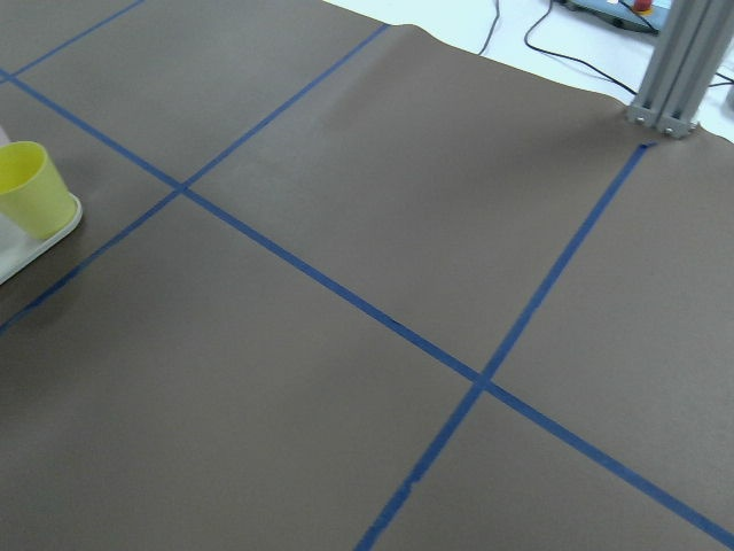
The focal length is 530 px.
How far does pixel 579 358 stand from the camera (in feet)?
1.483

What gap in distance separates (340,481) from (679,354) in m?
0.301

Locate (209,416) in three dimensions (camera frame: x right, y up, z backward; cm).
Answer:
(-13.5, -12.1, -45.1)

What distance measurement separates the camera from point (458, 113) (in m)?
0.649

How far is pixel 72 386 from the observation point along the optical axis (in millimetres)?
478

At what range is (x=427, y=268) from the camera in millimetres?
520

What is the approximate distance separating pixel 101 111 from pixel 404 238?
46.7 cm

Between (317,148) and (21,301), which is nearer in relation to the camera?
(21,301)

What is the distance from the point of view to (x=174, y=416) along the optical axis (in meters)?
0.453

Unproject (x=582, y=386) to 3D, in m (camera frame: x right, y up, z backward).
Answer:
(0.176, -0.093, -0.438)

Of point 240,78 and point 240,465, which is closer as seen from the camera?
point 240,465

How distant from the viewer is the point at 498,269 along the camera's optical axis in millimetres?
512

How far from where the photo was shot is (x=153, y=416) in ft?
1.493

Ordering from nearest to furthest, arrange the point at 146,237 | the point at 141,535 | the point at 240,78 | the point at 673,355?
the point at 141,535
the point at 673,355
the point at 146,237
the point at 240,78

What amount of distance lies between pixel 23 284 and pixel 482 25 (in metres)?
0.817

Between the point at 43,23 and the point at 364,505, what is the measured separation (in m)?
0.919

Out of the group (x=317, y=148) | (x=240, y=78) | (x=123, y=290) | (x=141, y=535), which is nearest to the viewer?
(x=141, y=535)

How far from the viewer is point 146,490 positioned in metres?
0.419

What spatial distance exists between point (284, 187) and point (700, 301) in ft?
1.409

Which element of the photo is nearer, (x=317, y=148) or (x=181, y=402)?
(x=181, y=402)

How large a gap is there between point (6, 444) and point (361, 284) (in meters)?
0.338

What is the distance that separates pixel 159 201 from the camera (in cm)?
60.5

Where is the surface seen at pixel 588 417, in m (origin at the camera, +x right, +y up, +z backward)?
(0.176, -0.114, -0.423)
